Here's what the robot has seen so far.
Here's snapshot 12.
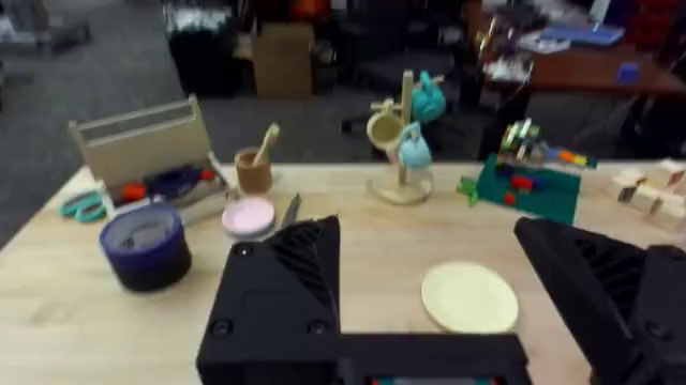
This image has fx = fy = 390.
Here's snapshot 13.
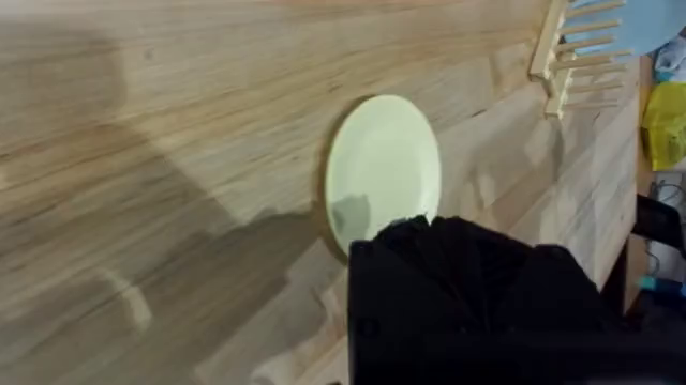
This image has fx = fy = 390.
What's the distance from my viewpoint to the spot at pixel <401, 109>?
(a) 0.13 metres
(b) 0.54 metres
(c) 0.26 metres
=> c
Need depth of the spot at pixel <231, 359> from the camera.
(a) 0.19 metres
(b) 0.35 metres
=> a
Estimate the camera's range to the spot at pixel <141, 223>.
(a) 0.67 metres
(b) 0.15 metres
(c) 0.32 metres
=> b
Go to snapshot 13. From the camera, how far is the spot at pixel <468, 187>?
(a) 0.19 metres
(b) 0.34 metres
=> b
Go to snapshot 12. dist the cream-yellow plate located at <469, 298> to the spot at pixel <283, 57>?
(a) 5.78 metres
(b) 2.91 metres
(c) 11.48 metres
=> b
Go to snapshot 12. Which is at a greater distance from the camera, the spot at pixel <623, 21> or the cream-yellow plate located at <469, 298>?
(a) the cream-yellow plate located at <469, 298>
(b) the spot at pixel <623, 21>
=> b
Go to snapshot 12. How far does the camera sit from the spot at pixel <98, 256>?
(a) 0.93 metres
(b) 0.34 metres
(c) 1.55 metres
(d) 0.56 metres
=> d
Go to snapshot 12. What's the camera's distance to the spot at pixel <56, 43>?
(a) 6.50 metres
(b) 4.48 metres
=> b
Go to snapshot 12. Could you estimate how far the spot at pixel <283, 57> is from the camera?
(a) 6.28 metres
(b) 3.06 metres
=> b
